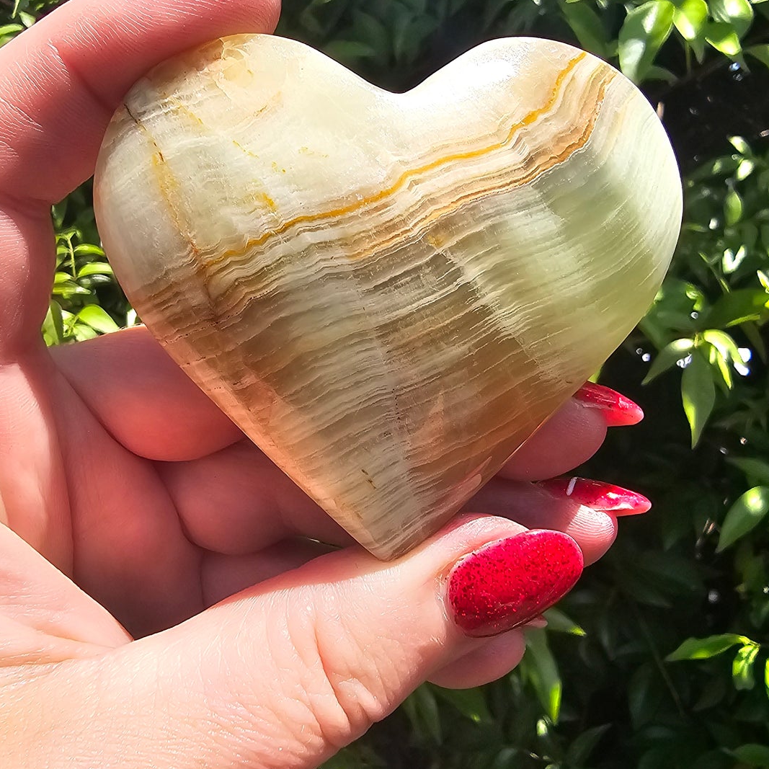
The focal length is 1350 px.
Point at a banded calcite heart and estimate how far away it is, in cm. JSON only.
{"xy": [387, 256], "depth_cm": 18.4}
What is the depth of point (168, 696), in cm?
17.4
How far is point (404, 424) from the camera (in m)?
0.190
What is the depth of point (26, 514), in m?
0.210
